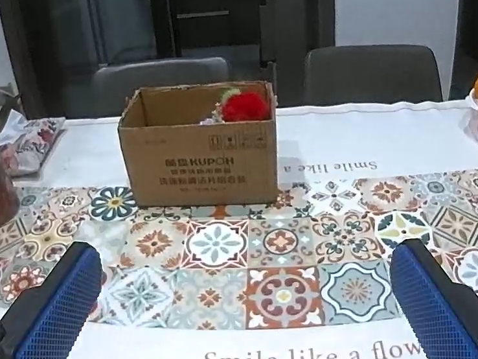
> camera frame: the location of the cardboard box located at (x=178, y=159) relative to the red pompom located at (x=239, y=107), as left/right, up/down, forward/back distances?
9.0 cm to the left, 8.1 cm down, 5.8 cm back
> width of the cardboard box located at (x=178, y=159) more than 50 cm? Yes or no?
No
